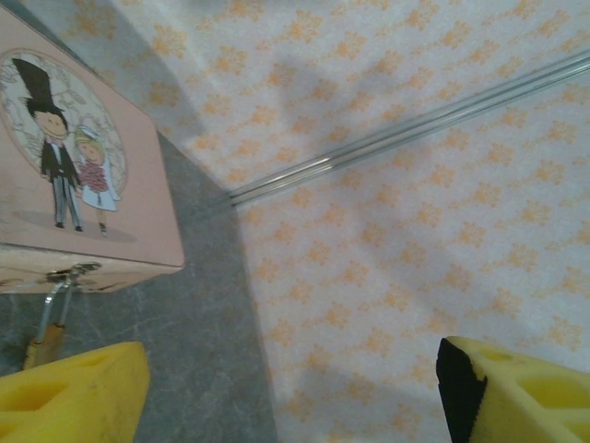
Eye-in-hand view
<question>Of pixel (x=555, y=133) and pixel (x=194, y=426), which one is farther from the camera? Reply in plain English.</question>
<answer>When pixel (x=194, y=426) and pixel (x=555, y=133) are compared by camera distance, the farther is pixel (x=555, y=133).</answer>
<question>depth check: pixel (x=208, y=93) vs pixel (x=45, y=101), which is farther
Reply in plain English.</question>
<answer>Of pixel (x=208, y=93) and pixel (x=45, y=101), the more distant from the viewpoint is pixel (x=208, y=93).</answer>
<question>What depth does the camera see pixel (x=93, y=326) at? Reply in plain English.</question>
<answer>The camera depth at pixel (x=93, y=326) is 33.4 cm.</answer>
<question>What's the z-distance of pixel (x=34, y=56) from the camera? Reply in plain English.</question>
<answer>Pixel (x=34, y=56) has a depth from the camera of 25.4 cm.</answer>
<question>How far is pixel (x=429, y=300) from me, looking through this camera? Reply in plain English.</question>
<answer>The z-distance from the camera to pixel (x=429, y=300) is 70.5 cm.</answer>
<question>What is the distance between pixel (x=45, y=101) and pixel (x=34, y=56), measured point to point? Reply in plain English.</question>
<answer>The distance separating pixel (x=45, y=101) and pixel (x=34, y=56) is roughly 3.5 cm.</answer>
